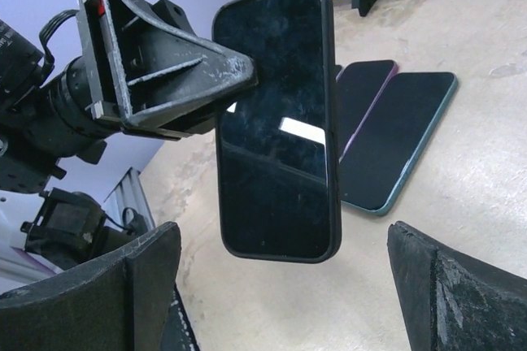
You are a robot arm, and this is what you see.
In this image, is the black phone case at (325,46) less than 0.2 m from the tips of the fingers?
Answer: yes
